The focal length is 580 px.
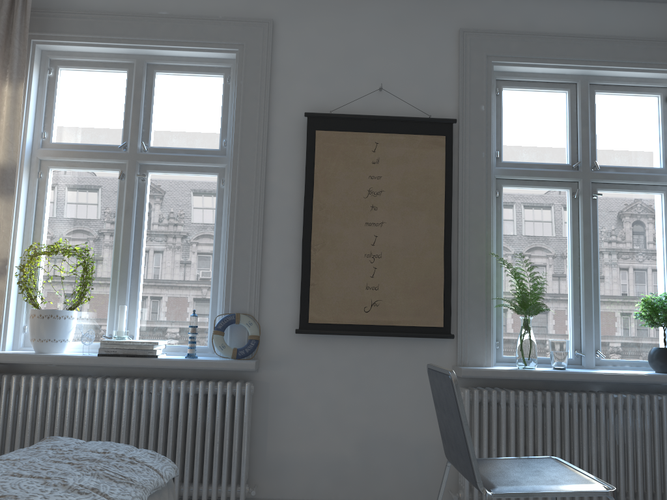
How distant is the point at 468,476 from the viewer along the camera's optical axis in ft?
6.04

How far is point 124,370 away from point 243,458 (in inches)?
29.2

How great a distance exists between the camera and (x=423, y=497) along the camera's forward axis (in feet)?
9.24

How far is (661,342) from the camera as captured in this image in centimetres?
307

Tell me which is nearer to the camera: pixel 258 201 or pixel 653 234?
pixel 258 201

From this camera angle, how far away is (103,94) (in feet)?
10.3

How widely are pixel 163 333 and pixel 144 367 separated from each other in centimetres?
23

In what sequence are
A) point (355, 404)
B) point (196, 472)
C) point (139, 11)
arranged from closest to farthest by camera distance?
point (196, 472) → point (355, 404) → point (139, 11)

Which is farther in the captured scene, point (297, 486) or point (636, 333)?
point (636, 333)

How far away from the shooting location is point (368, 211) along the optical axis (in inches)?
116

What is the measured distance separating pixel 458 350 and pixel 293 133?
1.40 m

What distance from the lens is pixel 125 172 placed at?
121 inches

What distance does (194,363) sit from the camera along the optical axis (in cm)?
268

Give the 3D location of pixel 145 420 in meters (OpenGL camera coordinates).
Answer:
(-0.87, -0.75, -2.69)

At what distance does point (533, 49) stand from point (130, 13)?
7.04 ft

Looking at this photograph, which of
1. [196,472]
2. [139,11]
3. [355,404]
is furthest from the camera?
[139,11]

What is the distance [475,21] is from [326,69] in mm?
851

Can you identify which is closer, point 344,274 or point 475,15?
point 344,274

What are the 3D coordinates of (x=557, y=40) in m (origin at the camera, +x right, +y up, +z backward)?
(1.20, 1.18, -3.10)

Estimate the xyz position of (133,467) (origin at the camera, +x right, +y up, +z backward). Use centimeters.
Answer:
(-47, -49, -136)

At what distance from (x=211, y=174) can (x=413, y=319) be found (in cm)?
131

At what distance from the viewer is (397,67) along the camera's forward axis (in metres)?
3.07

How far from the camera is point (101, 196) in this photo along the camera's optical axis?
307 centimetres
